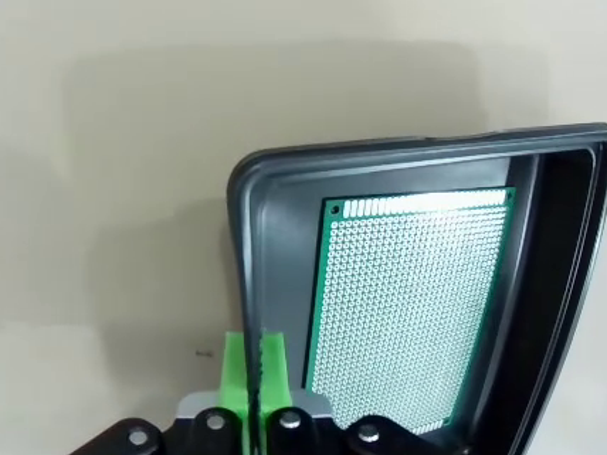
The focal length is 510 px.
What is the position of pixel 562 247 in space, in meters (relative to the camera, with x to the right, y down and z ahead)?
(0.090, 0.007, 0.162)

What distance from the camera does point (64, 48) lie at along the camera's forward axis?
0.404 ft

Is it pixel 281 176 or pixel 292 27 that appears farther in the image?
pixel 292 27

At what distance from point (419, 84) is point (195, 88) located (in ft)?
0.252

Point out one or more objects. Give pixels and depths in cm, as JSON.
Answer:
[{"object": "tray", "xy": [243, 244], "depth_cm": 11.0}]

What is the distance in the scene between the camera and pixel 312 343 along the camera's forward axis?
16.4cm

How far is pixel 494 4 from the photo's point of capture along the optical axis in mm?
169

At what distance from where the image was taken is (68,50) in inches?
4.88

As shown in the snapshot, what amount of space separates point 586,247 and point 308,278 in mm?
95

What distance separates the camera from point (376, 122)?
0.168 meters

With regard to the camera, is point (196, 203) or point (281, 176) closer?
point (281, 176)

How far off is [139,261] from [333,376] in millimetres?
77

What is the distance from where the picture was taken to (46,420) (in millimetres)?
163

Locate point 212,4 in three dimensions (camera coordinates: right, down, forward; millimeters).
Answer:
(-25, -63, 134)

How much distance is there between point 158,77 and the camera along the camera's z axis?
0.136m

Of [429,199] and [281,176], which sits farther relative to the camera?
[429,199]

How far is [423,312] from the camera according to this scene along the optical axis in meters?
0.174

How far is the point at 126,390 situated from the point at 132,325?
0.028m
